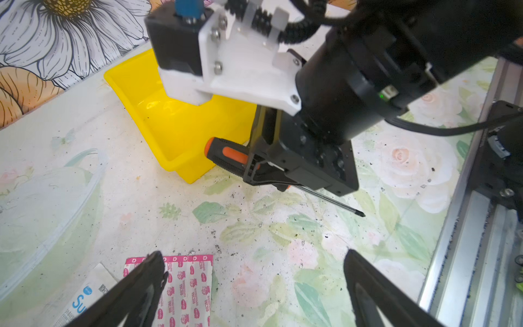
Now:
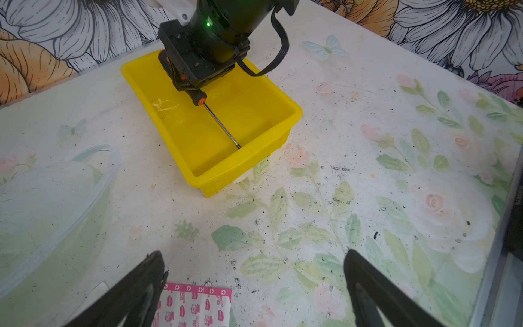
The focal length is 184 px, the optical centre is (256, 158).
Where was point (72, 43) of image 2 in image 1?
[54, 62]
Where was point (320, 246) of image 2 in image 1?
[292, 208]
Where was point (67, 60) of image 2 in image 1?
[52, 79]
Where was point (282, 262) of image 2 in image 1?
[258, 226]
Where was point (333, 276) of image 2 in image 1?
[305, 232]
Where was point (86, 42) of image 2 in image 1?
[67, 60]
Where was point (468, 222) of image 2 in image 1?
[433, 169]
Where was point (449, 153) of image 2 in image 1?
[414, 109]
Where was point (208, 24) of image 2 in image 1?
moved
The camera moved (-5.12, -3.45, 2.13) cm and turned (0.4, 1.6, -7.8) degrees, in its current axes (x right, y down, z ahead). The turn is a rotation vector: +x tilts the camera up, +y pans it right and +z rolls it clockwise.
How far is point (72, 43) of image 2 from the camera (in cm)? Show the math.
In image 1: (54, 62)
Lens distortion: small, but non-square pixels can throw off triangulation
Depth by eye ≈ 37.8 cm
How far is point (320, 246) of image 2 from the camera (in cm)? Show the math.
In image 1: (292, 208)
Lens distortion: small, but non-square pixels can throw off triangulation
Depth by eye ≈ 24.8 cm
